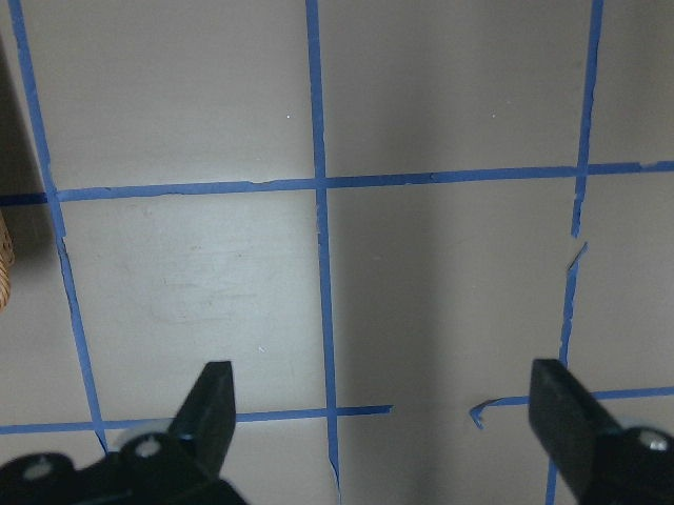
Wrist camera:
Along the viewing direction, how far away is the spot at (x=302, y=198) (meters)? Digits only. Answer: 0.446
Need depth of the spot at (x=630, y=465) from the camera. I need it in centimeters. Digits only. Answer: 9.2
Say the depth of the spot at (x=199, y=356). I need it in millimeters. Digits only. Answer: 485
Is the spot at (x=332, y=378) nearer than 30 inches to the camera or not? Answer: Yes
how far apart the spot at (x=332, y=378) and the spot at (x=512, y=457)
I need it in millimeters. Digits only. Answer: 219
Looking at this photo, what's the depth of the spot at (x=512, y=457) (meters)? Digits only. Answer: 0.534
